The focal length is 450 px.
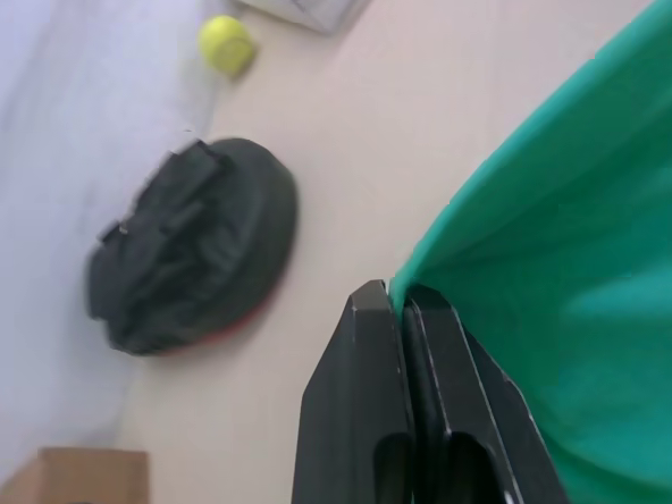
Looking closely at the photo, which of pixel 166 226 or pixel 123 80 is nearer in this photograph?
pixel 166 226

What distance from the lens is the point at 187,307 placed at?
0.375 meters

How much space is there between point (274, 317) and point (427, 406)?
32.8cm

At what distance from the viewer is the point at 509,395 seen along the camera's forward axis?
2.43 inches

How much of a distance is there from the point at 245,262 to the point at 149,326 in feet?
0.390

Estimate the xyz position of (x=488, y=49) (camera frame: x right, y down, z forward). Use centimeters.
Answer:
(10.9, -14.4, 31.6)

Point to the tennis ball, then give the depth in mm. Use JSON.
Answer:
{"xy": [227, 42], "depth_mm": 552}

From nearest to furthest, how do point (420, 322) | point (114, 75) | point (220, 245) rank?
point (420, 322) → point (220, 245) → point (114, 75)

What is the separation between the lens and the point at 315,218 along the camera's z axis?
0.392 meters

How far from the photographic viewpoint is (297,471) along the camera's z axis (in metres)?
0.057

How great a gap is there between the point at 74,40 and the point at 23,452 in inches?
16.83

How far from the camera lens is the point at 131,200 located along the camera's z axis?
51.8 cm

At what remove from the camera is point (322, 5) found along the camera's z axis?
44.4 centimetres

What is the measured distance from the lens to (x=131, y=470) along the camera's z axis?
0.406 meters

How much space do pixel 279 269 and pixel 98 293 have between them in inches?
7.27

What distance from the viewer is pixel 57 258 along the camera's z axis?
463 millimetres

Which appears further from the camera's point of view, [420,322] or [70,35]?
[70,35]

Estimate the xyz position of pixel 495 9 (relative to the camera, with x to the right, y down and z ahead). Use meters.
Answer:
(0.117, -0.177, 0.324)
